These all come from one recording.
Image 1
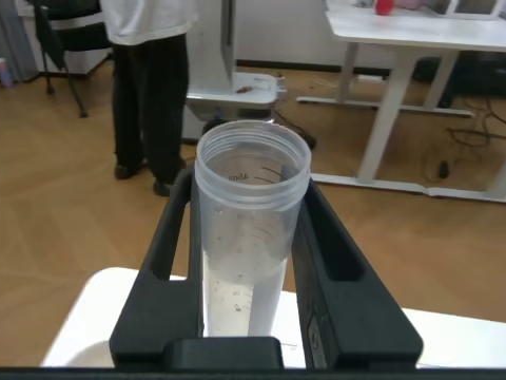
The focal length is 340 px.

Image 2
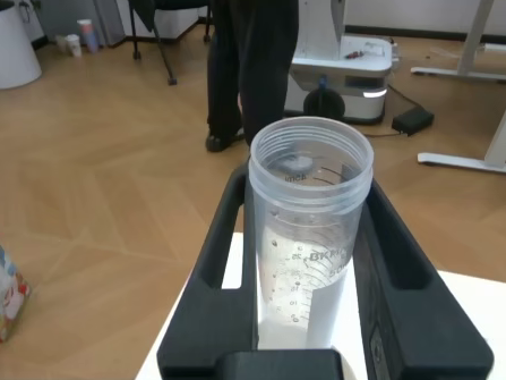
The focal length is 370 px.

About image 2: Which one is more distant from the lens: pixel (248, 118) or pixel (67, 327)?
Pixel (248, 118)
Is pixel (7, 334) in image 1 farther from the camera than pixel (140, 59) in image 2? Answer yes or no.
No
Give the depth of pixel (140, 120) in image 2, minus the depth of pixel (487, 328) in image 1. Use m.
1.54 metres
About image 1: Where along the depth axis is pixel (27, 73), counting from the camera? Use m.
2.51 metres
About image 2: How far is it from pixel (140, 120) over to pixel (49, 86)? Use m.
0.80 metres
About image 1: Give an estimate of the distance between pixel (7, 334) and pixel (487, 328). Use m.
1.23 metres
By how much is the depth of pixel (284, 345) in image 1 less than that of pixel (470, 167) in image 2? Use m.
1.15 metres
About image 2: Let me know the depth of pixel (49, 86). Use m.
2.27 metres
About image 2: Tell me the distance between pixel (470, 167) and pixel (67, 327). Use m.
1.58 metres
